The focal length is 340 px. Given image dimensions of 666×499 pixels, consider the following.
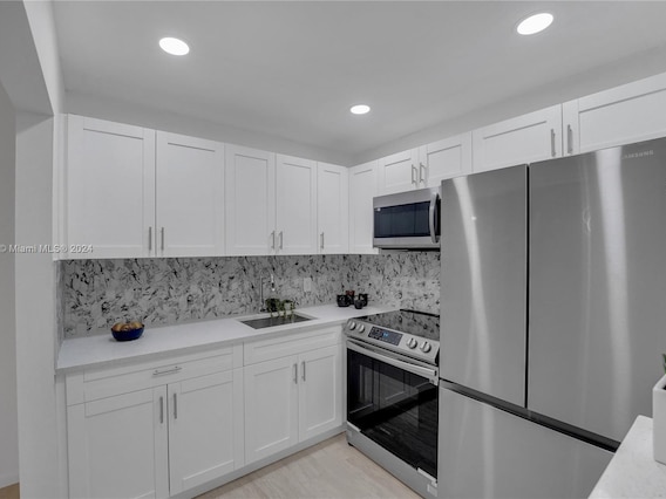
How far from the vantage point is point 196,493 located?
2011 mm

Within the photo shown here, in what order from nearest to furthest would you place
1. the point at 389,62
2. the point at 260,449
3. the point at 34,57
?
the point at 34,57 → the point at 389,62 → the point at 260,449

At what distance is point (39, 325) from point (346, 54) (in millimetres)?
1964

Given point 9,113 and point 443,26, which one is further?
point 9,113

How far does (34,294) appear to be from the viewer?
1.44 meters

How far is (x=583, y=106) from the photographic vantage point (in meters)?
1.76

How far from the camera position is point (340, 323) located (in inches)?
106

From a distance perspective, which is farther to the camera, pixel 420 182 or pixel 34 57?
pixel 420 182

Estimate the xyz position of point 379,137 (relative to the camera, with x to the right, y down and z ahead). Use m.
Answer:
(0.42, -1.02, 3.13)

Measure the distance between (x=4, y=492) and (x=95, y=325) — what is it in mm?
1119

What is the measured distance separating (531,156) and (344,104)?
1.23m

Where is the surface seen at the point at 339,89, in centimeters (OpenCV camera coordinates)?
(4, -102, 217)

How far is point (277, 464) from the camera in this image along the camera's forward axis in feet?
7.75

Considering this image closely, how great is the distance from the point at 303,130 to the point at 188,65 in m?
1.20

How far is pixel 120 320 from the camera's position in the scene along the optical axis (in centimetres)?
230

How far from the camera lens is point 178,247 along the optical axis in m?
2.18

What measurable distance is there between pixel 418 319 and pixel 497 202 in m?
1.31

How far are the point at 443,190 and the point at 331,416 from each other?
190cm

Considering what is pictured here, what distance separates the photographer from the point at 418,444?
2.10m

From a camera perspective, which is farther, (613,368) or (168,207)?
(168,207)

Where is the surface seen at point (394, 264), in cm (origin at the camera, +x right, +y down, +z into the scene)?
(57, 14, 322)

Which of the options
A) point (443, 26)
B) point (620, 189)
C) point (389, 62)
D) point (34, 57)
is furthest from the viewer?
point (389, 62)

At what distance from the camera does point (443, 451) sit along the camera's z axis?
188 cm
